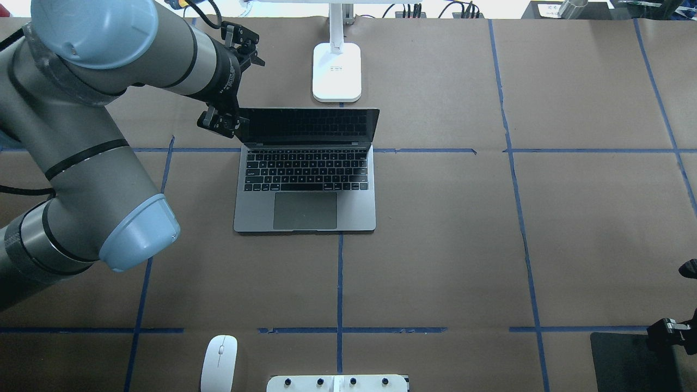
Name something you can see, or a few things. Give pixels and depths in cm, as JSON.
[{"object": "grey laptop", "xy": [300, 169], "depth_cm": 86.7}, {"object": "silver metal cylinder", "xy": [569, 9], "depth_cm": 107.4}]
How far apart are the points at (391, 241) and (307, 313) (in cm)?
23.0
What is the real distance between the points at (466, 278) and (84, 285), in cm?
78.9
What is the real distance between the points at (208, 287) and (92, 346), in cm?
23.5
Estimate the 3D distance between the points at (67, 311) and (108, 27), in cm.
71.5
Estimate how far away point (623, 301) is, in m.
0.785
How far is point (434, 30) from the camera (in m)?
1.027
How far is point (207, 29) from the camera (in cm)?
101.3
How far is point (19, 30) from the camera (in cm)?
30.9
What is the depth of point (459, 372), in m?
0.732
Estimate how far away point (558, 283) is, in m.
0.792
